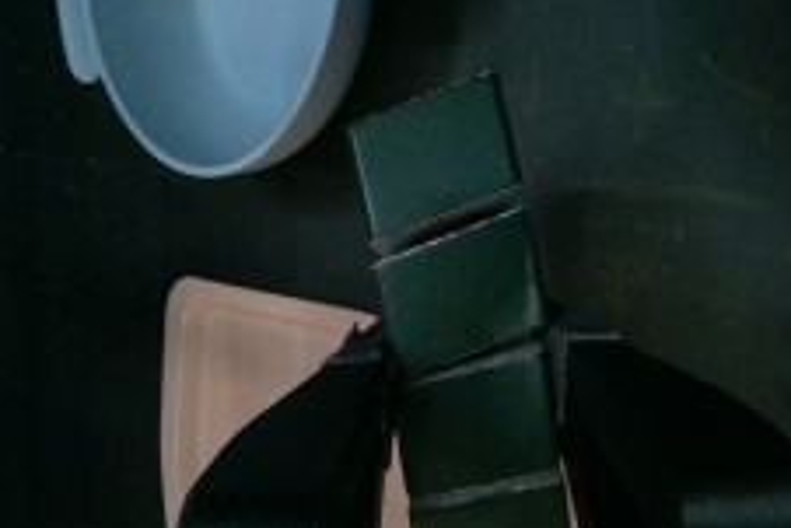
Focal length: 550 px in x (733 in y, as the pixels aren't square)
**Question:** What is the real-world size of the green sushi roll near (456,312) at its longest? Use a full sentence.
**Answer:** Lengthwise, the green sushi roll near (456,312) comes in at around 3.3 cm.

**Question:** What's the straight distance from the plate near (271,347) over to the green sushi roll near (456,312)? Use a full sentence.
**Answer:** The distance from the plate near (271,347) to the green sushi roll near (456,312) is 14.6 cm.

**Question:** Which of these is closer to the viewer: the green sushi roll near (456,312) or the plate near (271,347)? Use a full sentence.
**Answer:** Comparing the green sushi roll near (456,312) with the plate near (271,347), the nearer to the camera is the green sushi roll.

